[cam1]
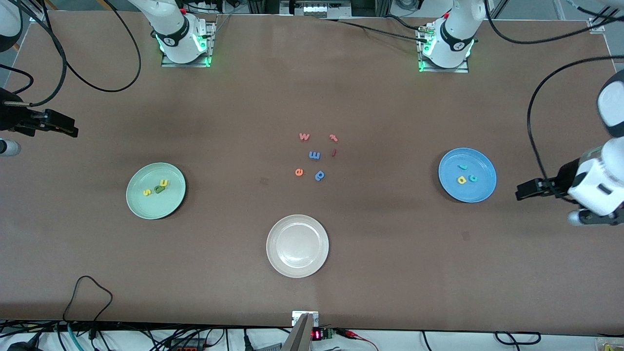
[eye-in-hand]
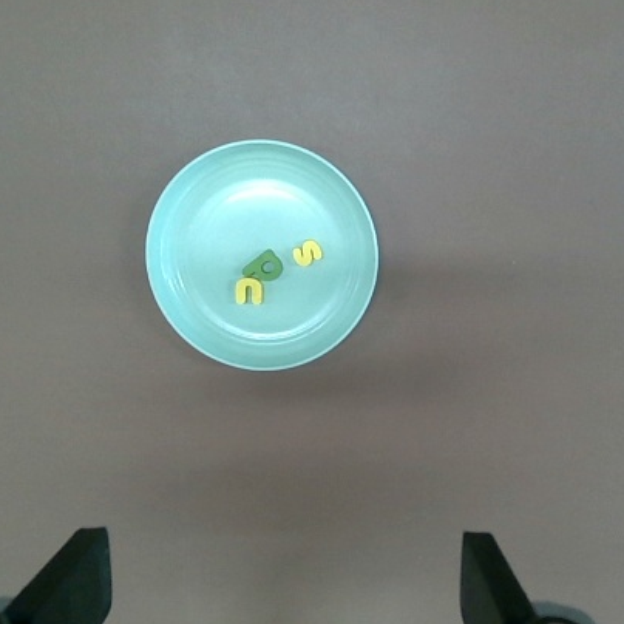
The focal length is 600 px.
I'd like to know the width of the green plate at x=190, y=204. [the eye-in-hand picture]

Approximately 20.0 cm

